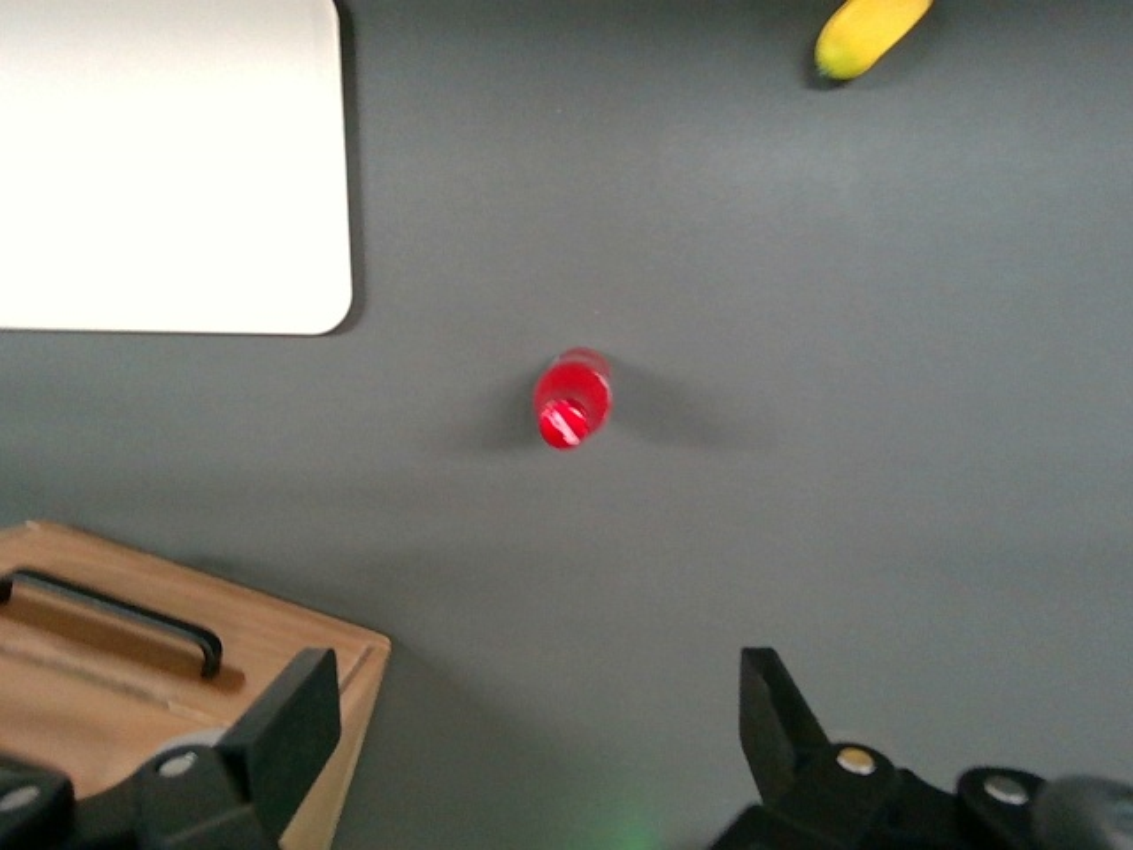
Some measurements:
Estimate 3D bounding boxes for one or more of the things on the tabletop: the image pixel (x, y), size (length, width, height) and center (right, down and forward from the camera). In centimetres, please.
- red bottle: [574, 395], [4.5, 4.3, 16.7], [0.7, -2.8, 47.0] cm

